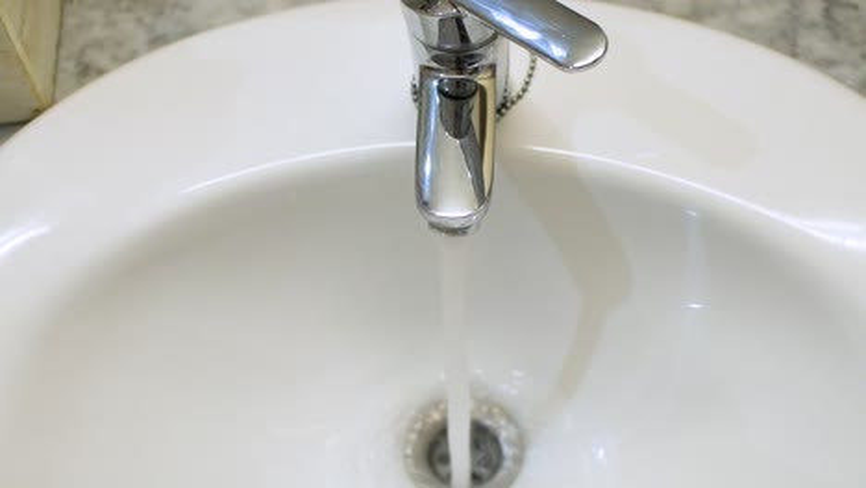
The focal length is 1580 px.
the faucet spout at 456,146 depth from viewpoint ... 73.0 cm
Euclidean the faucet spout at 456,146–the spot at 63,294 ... 21.3 cm
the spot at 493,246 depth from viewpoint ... 85.9 cm
